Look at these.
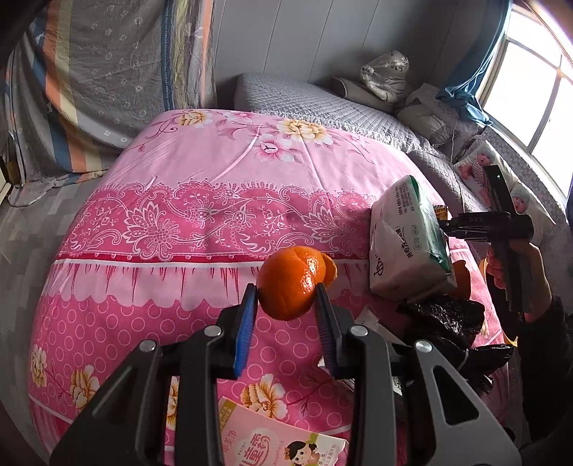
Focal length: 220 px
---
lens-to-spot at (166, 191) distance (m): 0.26
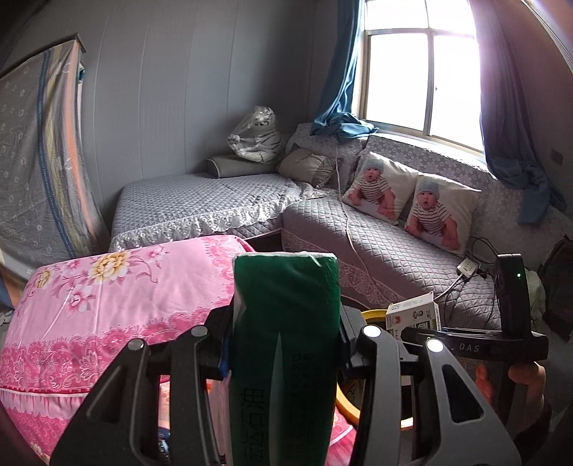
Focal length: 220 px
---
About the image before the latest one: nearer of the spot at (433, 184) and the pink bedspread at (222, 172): pink bedspread at (222, 172)
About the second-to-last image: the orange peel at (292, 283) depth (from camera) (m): 0.11
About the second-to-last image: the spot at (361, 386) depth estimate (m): 0.05
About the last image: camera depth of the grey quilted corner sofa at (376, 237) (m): 0.96
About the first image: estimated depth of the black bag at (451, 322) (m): 0.16
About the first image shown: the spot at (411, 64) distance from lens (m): 1.43
